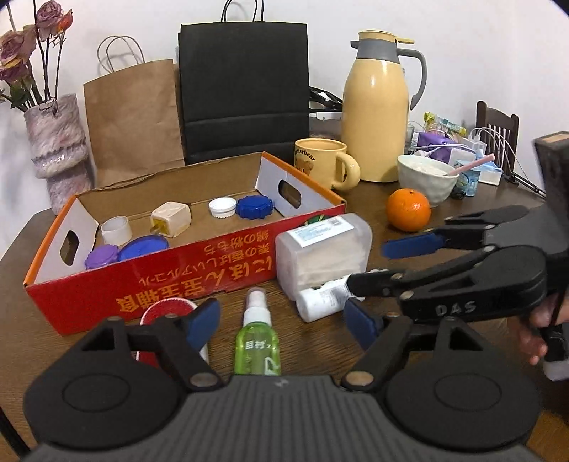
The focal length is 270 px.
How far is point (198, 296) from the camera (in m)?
0.236
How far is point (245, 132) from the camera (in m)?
0.485
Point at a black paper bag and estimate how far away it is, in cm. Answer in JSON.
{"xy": [244, 74], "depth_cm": 42.7}
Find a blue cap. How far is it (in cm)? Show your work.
Pixel: (251, 207)
Edge pixels: (236, 207), (273, 207)
Size in pixels = 273 - 236 = 37 px
True size ≈ 5.3 cm
Depth = focal length · true size / size in pixels = 270 · 5.3 / 37 = 38.7 cm
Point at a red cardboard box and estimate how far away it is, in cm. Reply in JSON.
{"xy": [220, 254], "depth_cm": 22.2}
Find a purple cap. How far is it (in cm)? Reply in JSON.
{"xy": [101, 255], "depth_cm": 27.2}
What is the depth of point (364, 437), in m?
0.039
